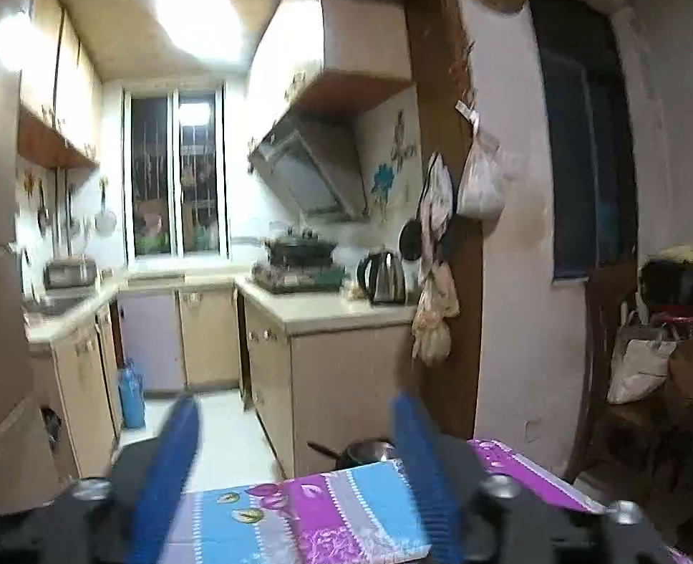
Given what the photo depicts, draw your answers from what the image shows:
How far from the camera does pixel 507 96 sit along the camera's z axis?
1.369 meters

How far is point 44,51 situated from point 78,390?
1474 mm

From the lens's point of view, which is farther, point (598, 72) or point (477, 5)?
point (598, 72)

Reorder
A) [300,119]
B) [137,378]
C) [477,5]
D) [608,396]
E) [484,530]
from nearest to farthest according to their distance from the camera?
[484,530], [477,5], [608,396], [300,119], [137,378]

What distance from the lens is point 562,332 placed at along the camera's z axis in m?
1.575

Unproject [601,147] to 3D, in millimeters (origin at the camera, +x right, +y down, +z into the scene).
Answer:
(1198, -620, 1724)

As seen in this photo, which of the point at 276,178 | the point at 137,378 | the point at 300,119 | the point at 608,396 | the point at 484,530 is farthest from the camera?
the point at 276,178

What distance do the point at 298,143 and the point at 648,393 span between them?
198.0 cm

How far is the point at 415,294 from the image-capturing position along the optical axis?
164.7 centimetres

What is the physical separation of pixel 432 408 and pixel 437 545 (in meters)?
1.630

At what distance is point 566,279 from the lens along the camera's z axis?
1559mm

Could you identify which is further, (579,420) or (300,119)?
(300,119)

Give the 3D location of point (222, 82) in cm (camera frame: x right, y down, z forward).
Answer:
(-93.3, -157.0, 309.2)

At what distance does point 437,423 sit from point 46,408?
4.679 ft

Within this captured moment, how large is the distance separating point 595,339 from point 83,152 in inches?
113.80

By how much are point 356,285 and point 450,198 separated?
634 mm

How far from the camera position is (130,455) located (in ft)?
0.283

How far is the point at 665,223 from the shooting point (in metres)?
1.809

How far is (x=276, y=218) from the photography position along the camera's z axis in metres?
3.292

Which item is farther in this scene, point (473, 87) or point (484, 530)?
point (473, 87)

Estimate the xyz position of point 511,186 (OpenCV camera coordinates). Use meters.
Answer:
(0.565, -0.322, 1.397)

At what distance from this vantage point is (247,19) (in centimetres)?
218.7

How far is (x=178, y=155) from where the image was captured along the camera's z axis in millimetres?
3128
